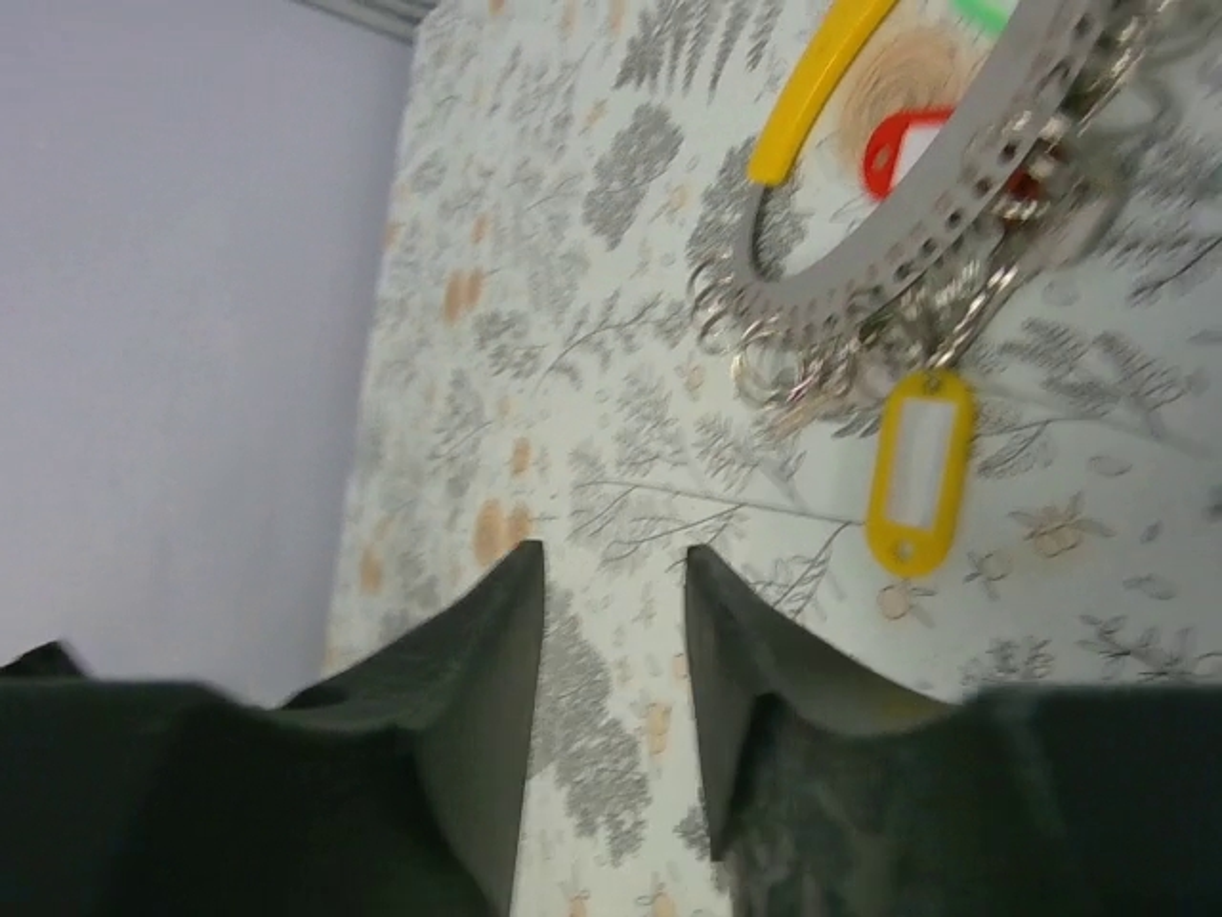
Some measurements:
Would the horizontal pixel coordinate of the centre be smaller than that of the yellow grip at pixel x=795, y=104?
Yes
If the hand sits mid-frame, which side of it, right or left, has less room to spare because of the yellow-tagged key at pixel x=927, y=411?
Right
